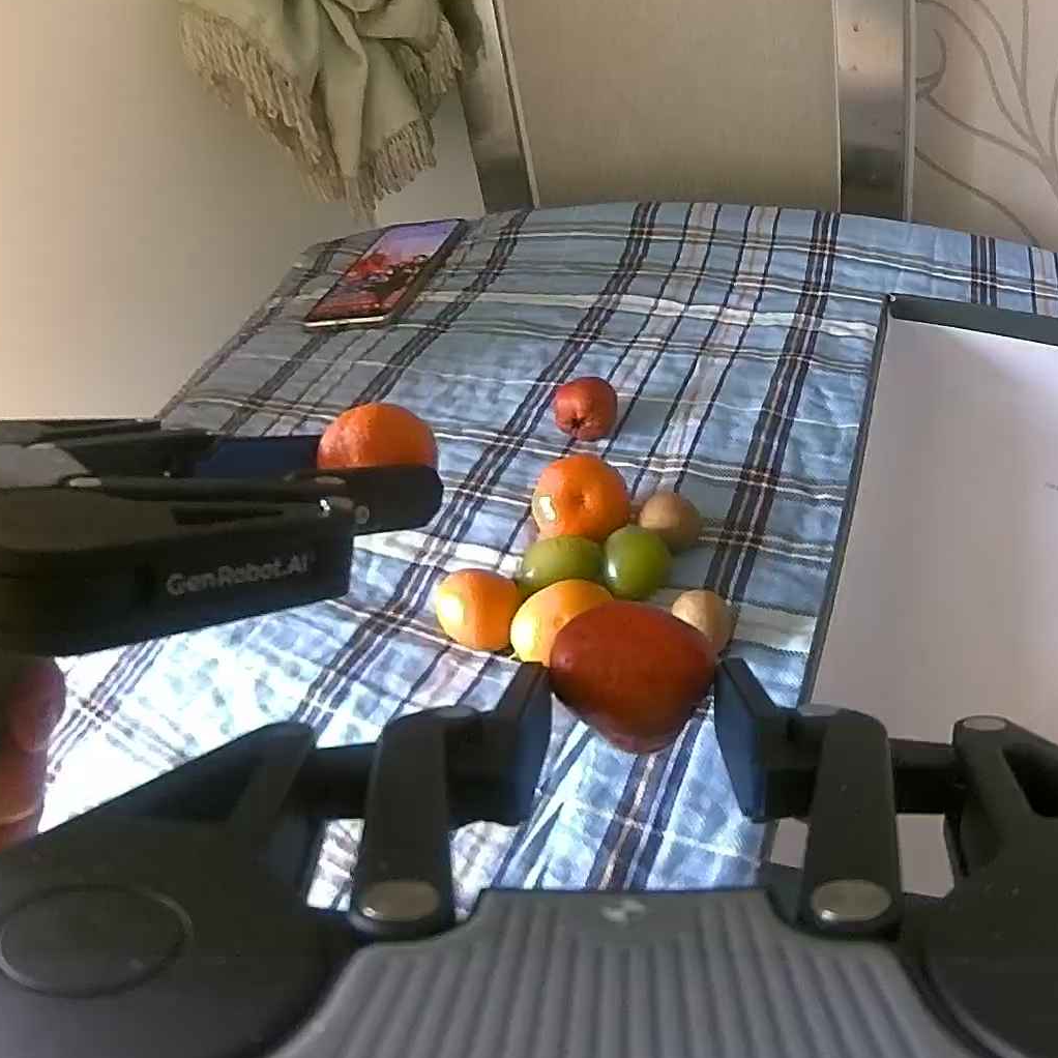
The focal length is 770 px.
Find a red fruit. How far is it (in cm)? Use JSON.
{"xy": [628, 666], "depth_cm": 13.6}
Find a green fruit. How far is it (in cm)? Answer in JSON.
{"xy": [635, 553], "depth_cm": 28.7}
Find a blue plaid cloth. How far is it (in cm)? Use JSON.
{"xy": [727, 324], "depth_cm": 44.5}
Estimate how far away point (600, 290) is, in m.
0.490
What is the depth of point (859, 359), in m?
0.402
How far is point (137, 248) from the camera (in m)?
0.509
